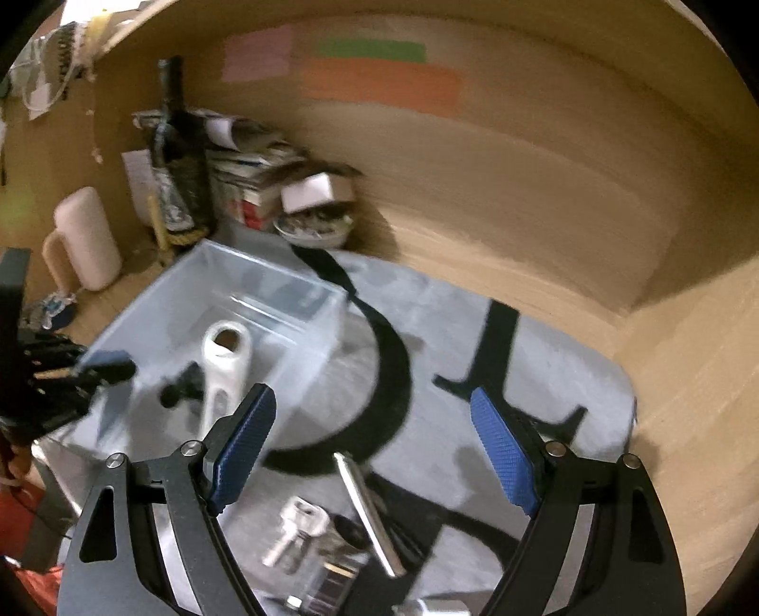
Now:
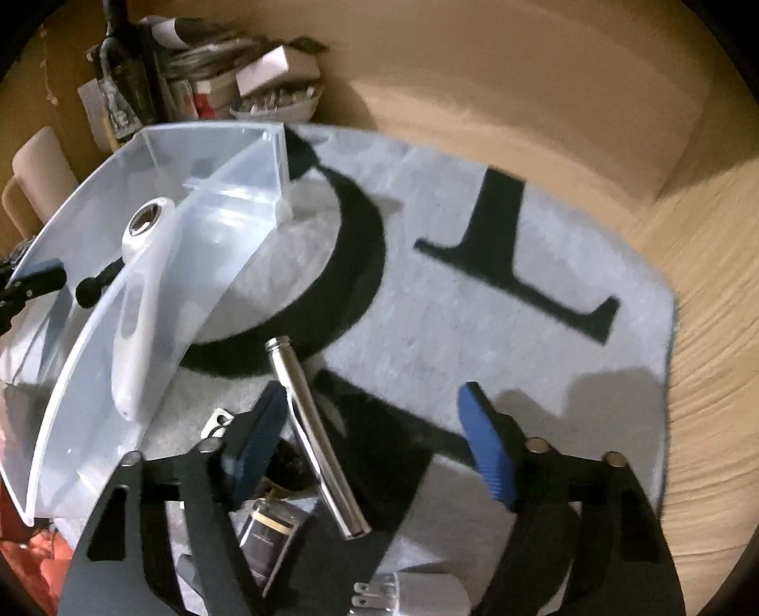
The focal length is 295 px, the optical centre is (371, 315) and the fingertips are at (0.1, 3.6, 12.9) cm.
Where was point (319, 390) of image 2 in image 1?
[368, 485]
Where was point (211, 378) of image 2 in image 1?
[288, 475]
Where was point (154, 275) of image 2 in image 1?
[236, 393]
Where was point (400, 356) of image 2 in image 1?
[423, 463]
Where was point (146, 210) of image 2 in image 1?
[222, 330]
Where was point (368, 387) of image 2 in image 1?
[401, 484]
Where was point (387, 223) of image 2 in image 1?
[413, 361]
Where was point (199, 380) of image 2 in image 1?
[277, 476]
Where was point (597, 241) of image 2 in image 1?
[574, 360]
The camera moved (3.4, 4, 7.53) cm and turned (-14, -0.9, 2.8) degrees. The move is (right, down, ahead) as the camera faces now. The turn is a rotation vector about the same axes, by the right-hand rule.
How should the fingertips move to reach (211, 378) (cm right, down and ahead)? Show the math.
Match in image 1: (288, 475)
Lens distortion: too large to triangulate
Depth by eye ~ 14.4 cm
Right of the camera ~ -8.9 cm
Down from the camera ~ 3.5 cm
From the fingertips = (right, down, depth) - fingertips = (-8.9, 3.5, 14.4) - (0.1, 3.6, 12.9) = (-9.0, -0.1, 1.5) cm
Between the fingers? no
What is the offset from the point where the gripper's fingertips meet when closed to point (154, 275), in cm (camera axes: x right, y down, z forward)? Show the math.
Match in image 1: (236, 393)
Lens distortion: too large to triangulate
Depth by eye ~ 14.8 cm
Right of the camera ~ -13.8 cm
Down from the camera ~ -2.5 cm
From the fingertips = (right, down, depth) - fingertips = (-13.8, -2.5, 14.8) - (0.1, 3.6, 12.9) = (-13.9, -6.1, 1.9) cm
Between the fingers? no
